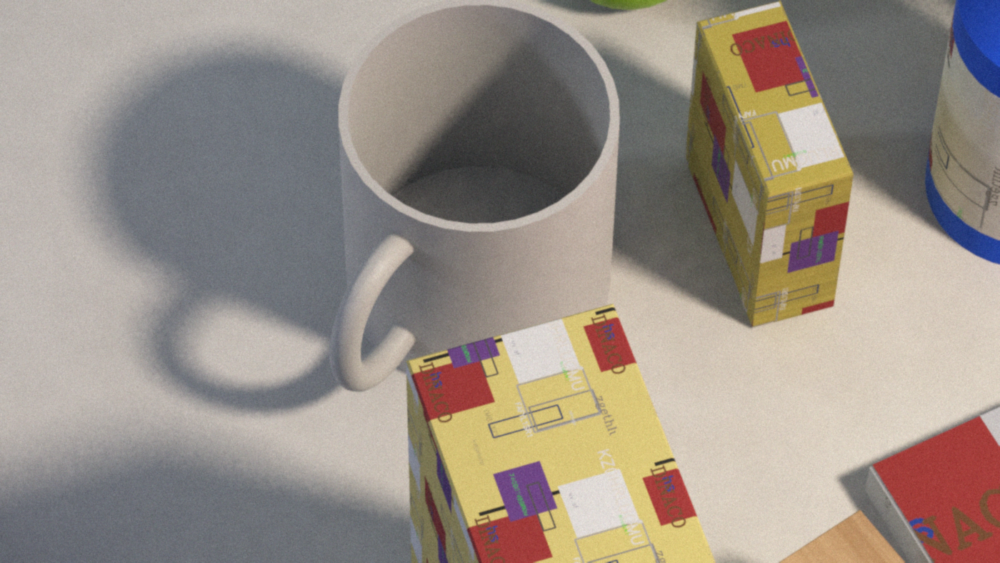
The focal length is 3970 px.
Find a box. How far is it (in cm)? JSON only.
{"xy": [767, 163], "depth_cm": 127.3}
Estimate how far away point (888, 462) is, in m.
1.293
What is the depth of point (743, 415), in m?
1.321
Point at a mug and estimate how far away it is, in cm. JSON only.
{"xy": [471, 156], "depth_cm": 136.1}
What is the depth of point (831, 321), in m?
1.340
